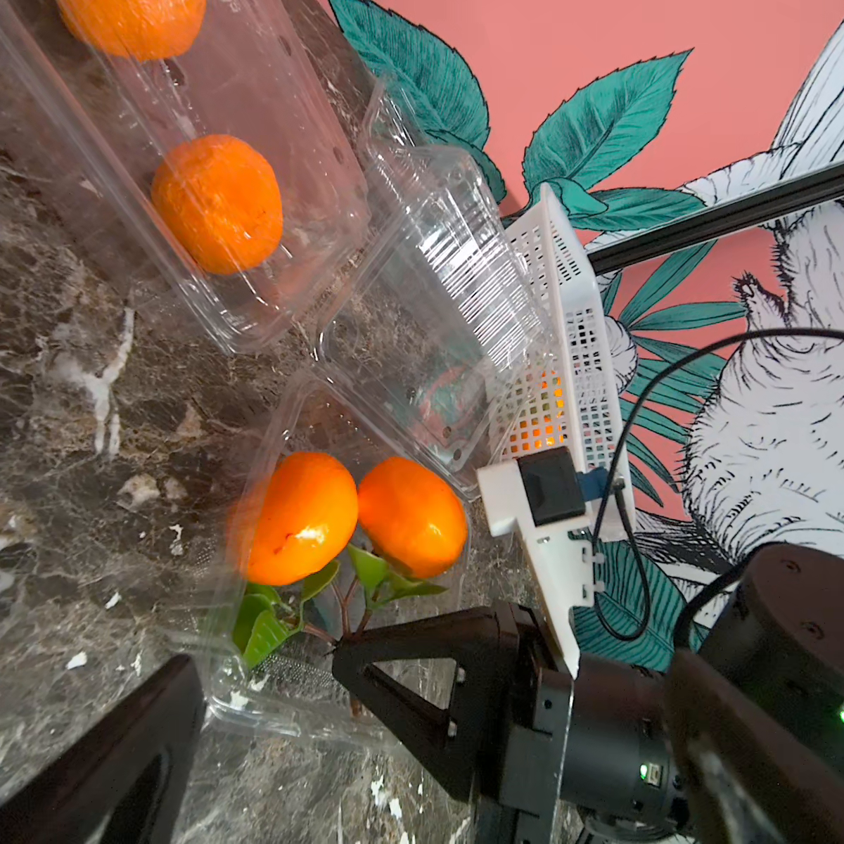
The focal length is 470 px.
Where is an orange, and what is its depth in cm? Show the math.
Location: (413, 515)
Opposite edges: (363, 479), (459, 556)
Size in pixels = sqrt((459 - 363)**2 + (556 - 479)**2) = 123 px
True size ~ 5.6 cm
Distance from the camera = focal length * true size / size in pixels = 470 * 5.6 / 123 = 21.4 cm
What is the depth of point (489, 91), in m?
0.52
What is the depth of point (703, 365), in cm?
71.4
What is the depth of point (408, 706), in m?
0.20
